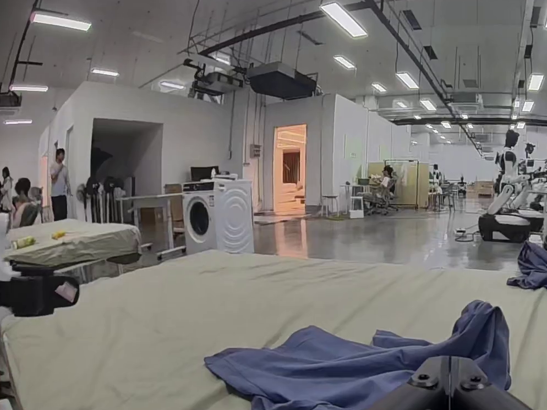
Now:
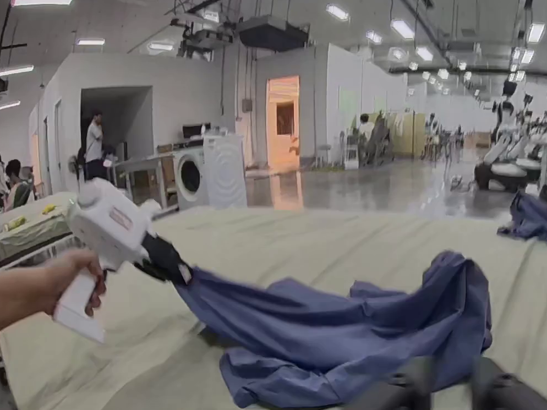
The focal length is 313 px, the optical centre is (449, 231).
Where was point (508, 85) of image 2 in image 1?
[510, 135]
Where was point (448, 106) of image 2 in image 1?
[451, 156]
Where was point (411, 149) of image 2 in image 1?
[415, 200]
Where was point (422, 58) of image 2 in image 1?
[426, 108]
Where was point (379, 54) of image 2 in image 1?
[384, 104]
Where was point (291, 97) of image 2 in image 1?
[298, 145]
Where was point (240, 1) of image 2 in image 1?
[251, 47]
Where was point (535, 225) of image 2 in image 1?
[542, 275]
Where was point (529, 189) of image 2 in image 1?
[533, 239]
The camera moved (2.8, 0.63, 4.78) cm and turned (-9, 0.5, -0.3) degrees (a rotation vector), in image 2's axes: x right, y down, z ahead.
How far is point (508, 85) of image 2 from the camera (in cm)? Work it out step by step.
Same point in image 1: (510, 135)
Lens distortion: too large to triangulate
Depth by eye ≈ 398.4 cm
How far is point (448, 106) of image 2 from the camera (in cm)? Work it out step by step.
Same point in image 1: (451, 156)
Lens distortion: too large to triangulate
Depth by eye ≈ 697.1 cm
